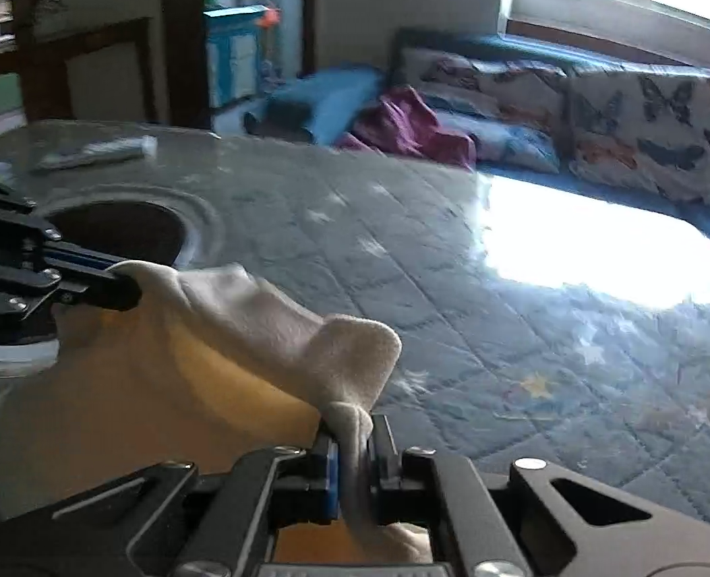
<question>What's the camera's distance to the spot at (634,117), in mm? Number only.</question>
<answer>1468</answer>
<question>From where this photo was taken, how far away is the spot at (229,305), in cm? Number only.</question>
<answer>20.6</answer>
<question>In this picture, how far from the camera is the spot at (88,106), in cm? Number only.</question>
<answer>248.1</answer>
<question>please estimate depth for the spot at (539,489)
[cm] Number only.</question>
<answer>7.8</answer>
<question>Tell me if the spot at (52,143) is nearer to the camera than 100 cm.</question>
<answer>yes</answer>
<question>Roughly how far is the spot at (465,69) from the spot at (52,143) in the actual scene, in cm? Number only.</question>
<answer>139.8</answer>
